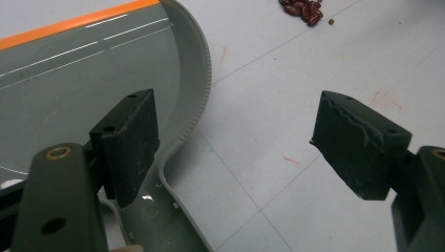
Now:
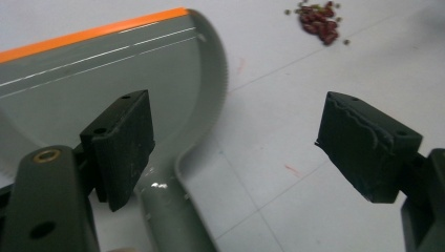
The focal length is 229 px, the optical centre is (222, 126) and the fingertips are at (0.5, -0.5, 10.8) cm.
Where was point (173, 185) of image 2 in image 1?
[160, 193]
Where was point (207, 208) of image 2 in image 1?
[201, 215]
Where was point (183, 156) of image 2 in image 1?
[167, 160]
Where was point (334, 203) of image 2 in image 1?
[341, 192]
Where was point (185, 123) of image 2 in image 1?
[167, 122]
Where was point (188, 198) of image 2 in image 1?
[178, 207]
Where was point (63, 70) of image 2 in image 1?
[19, 74]
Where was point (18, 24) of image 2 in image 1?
out of view
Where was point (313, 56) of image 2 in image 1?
[299, 38]
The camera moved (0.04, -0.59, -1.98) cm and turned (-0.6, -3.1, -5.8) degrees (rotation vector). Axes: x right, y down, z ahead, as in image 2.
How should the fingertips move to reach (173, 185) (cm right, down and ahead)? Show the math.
In image 1: (160, 193)
Lens distortion: small
With the camera's turn undone = (160, 193) rotated by (0.6, 3.1, 5.8) degrees = (167, 184)
Disparity in x = 167 - 173 = -6 px, too small to triangulate
Depth: about 16.0 cm
Right of the camera = (x - centre x) * depth / focal length = (173 - 222) * 16.0 / 229 = -3.4 cm
Down from the camera = (y - centre y) * depth / focal length = (185 - 126) * 16.0 / 229 = 4.1 cm
From the fingertips = (right, down, depth) - fingertips = (-3.4, 4.1, 16.0) - (0.5, -0.5, 10.8) = (-3.9, 4.6, 5.2) cm
Between the fingers? no
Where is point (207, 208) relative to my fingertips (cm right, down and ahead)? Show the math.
In image 1: (201, 215)
Lens distortion: small
With the camera's turn undone = (201, 215) rotated by (0.6, 3.1, 5.8) degrees = (205, 210)
Disparity in x = 205 - 207 = -2 px, too small to triangulate
Depth: about 15.7 cm
Right of the camera = (x - centre x) * depth / focal length = (207 - 222) * 15.7 / 229 = -1.0 cm
Down from the camera = (y - centre y) * depth / focal length = (208 - 126) * 15.7 / 229 = 5.6 cm
From the fingertips = (right, down, depth) - fingertips = (-1.0, 5.6, 15.7) - (0.5, -0.5, 10.8) = (-1.5, 6.1, 4.9) cm
Between the fingers? no
